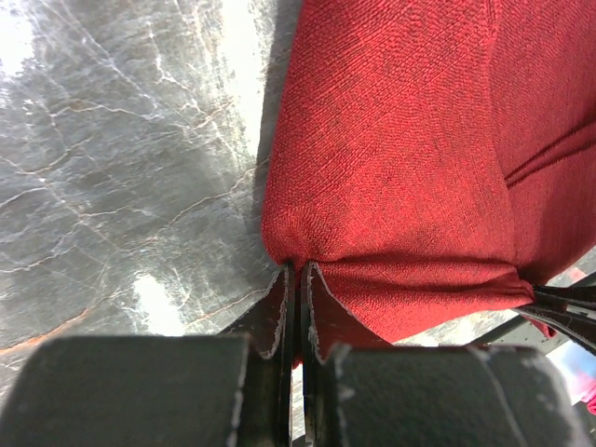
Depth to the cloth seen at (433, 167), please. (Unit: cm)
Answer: 15.0 cm
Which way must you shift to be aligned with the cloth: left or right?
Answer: right
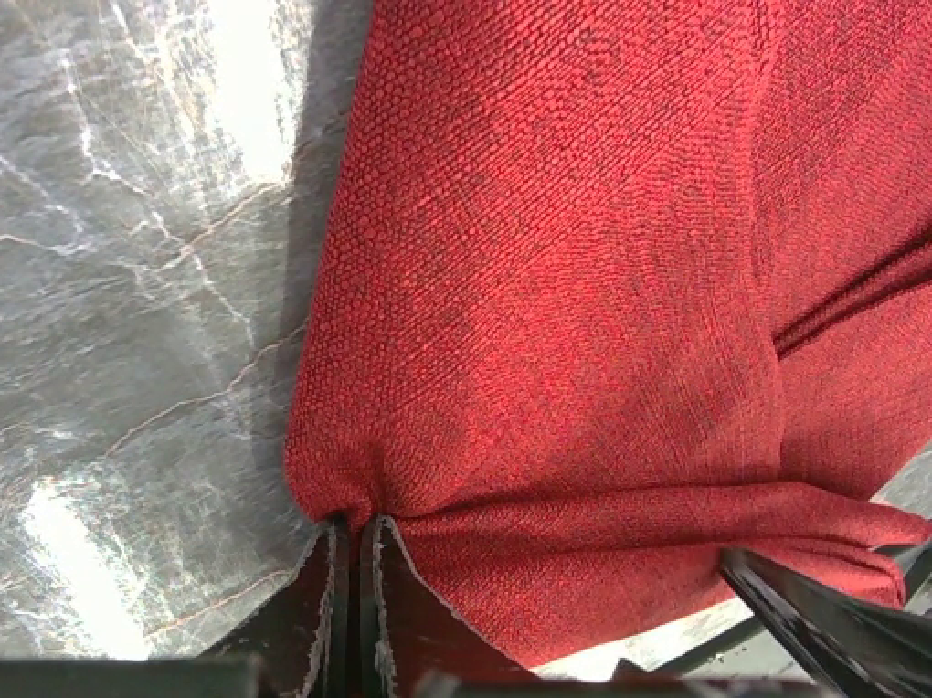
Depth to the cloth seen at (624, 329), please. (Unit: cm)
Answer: 14.5 cm
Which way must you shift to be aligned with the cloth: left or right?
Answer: right
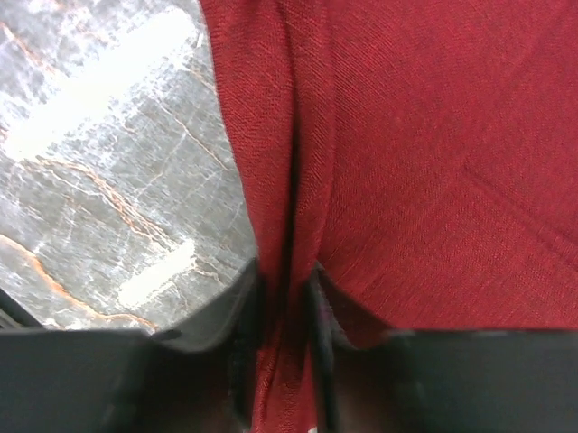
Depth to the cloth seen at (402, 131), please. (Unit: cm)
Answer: 14.2 cm
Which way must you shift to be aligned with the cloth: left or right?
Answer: right
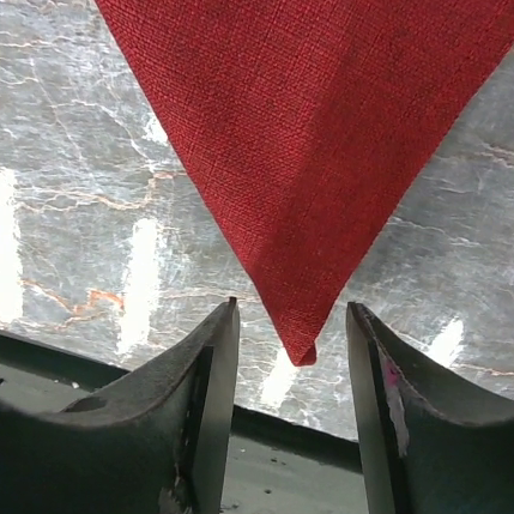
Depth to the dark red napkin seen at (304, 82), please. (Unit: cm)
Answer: 11.8 cm
